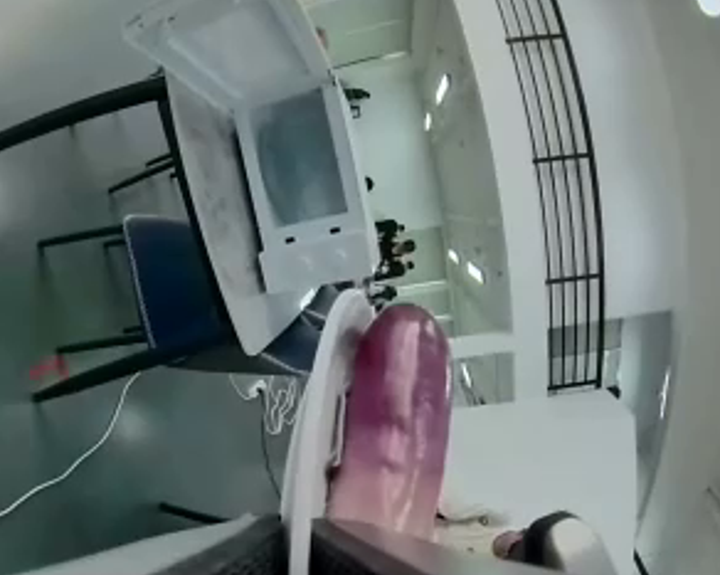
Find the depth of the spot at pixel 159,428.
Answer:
1.32 m
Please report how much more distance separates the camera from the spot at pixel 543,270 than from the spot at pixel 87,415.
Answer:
3.75 m
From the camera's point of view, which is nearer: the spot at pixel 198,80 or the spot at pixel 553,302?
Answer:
the spot at pixel 198,80
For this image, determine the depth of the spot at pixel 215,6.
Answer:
0.44 m
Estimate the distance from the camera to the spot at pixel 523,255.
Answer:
4.73 m
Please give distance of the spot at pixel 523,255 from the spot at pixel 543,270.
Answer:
0.33 m
